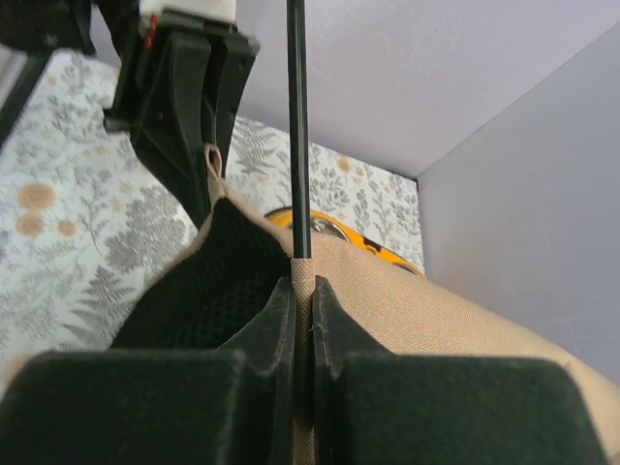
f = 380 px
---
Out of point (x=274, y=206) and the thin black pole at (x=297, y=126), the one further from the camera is point (x=274, y=206).
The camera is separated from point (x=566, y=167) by 55.6 centimeters.
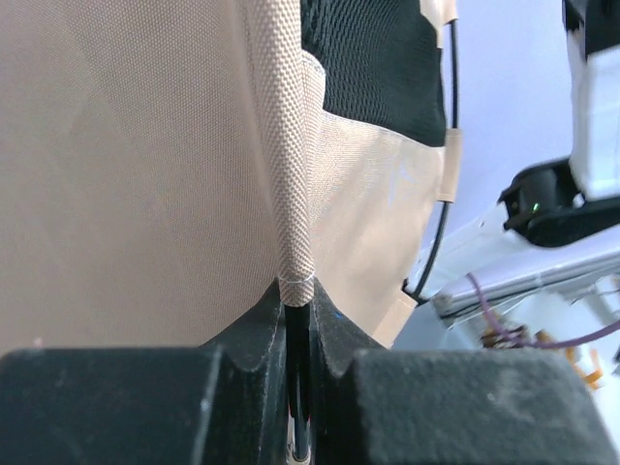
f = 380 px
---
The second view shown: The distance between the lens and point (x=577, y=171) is 41.1 centimeters.
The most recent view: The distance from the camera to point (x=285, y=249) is 10.0 centimeters.
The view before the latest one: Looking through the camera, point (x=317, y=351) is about 7.9 centimeters away.
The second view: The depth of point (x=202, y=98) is 12.6 centimeters.
